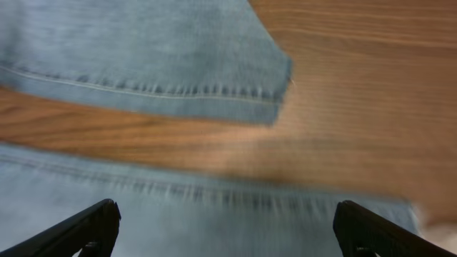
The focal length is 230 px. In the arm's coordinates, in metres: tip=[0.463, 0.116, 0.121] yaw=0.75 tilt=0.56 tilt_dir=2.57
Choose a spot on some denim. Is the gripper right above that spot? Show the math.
Denim: at (180, 58)
Going straight down, the gripper lands at: (247, 179)
Offset right in the image ≈ -0.071 m
Offset up in the image ≈ 0.125 m
Image right, in the arm's axes = (cos(yaw), sin(yaw)) = (cos(0.75), sin(0.75)) = (0.732, 0.682)
Image up, in the arm's axes = (-sin(yaw), cos(yaw)) = (-0.682, 0.732)
Move = offset right · image right + offset up · image up = -0.071 · (0.732, 0.682) + 0.125 · (-0.682, 0.732) = (-0.137, 0.043) m
Goal = tip + move = (0.463, 0.116) + (-0.137, 0.043) = (0.326, 0.159) m
Length of the move = √((-0.137)² + 0.043²) = 0.144 m
Lined up (within 0.02 m)? 0.144 ≥ 0.02, so no
